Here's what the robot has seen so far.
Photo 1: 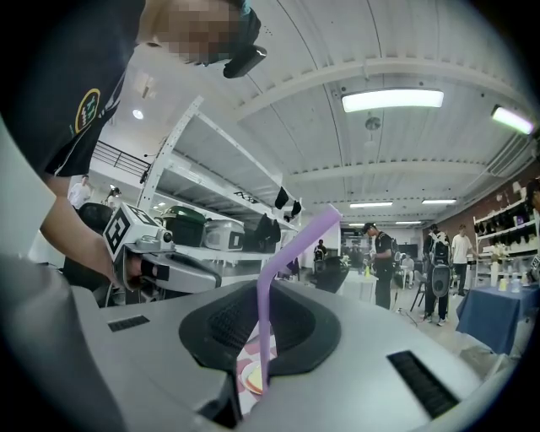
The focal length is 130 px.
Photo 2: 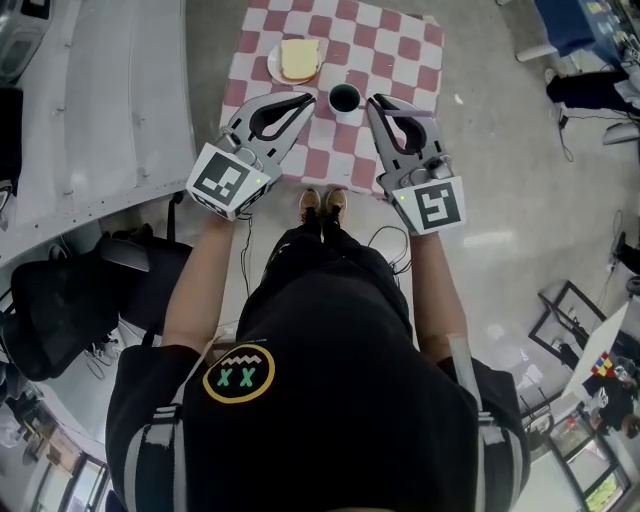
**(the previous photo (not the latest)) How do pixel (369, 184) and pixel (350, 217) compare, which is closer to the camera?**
Pixel (369, 184)

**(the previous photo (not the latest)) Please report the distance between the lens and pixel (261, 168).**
4.0 ft

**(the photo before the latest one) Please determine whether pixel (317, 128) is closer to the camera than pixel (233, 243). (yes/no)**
No

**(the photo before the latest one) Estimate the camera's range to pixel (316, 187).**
11.4 ft

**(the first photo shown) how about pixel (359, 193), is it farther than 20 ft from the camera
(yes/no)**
No

